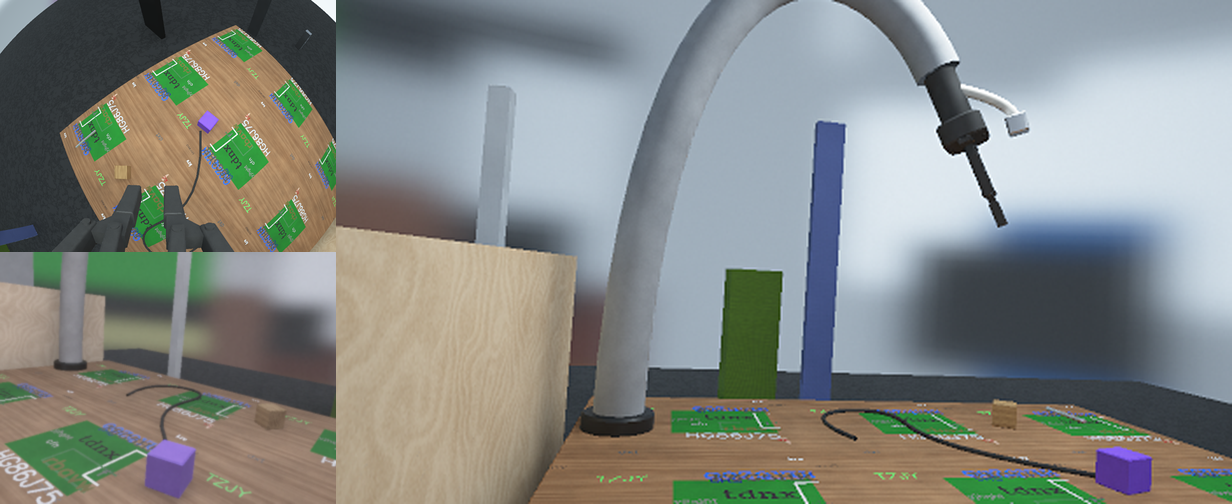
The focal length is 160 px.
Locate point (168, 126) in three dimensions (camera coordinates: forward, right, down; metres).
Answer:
(0.416, 0.002, 0.001)

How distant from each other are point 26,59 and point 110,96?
258.9 cm

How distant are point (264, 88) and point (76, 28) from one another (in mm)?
2328

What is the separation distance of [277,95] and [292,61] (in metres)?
1.369

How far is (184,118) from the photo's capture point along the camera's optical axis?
1.371ft

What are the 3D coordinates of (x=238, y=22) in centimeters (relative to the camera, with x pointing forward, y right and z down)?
(138.8, 79.5, -116.8)

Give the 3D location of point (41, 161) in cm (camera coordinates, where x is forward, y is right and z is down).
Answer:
(113.7, -120.7, 33.7)

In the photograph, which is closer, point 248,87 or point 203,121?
point 203,121

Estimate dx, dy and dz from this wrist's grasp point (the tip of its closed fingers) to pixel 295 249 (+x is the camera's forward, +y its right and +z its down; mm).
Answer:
(161, 410, 340)

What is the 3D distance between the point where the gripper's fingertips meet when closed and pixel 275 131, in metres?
0.424

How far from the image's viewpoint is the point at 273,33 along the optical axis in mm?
1321

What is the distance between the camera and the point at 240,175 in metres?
0.362

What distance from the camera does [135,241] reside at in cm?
33.5

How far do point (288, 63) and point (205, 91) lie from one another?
1.461 metres

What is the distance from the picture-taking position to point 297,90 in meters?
0.410

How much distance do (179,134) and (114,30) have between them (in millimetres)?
1678

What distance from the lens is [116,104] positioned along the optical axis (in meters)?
0.449

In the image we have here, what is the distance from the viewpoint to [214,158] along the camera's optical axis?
0.381 m

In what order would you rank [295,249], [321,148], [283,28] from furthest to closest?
[283,28] > [321,148] > [295,249]

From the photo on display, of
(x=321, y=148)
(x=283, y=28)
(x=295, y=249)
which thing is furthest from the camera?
(x=283, y=28)

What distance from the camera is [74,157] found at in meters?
0.415

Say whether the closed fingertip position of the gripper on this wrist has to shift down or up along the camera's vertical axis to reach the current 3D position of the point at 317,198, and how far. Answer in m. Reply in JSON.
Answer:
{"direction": "down", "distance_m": 0.186}

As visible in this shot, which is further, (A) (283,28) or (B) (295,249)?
(A) (283,28)

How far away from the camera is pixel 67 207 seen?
3.298 feet

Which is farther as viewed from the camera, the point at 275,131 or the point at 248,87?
the point at 248,87

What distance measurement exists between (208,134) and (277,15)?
7.642 ft
